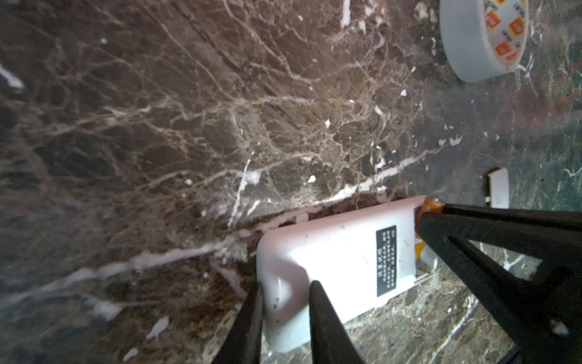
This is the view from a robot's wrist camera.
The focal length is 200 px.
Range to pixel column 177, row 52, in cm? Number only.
8.2

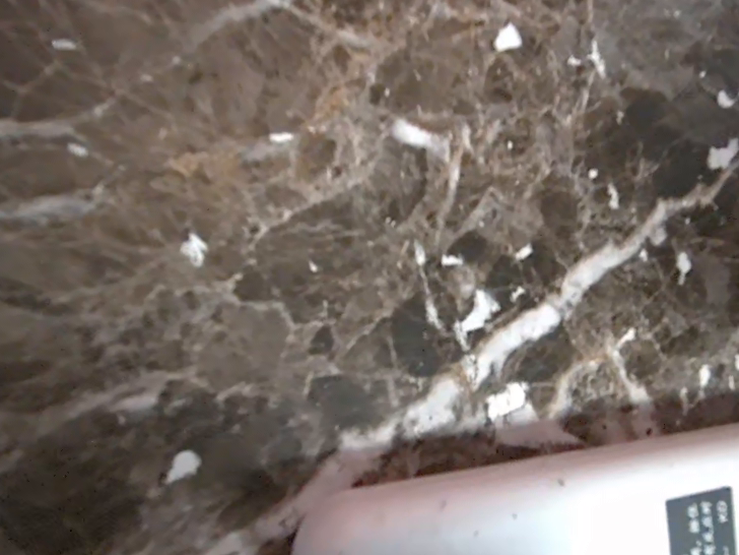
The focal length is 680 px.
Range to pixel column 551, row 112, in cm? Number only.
13.9

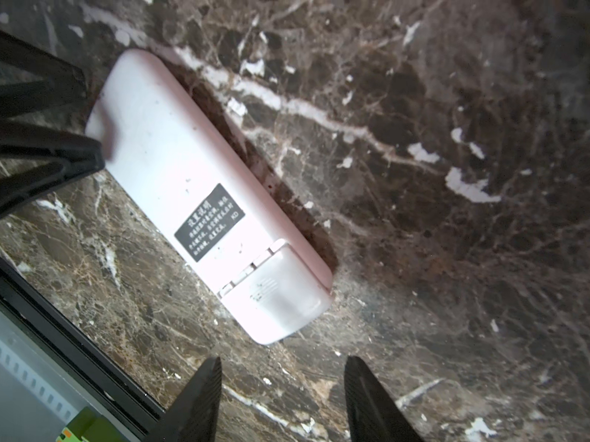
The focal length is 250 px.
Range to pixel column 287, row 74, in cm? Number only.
10.5

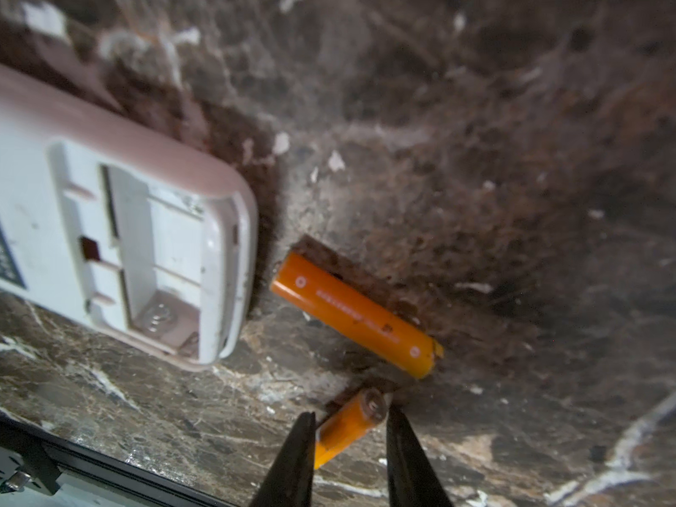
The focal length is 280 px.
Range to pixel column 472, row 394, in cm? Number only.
8.0

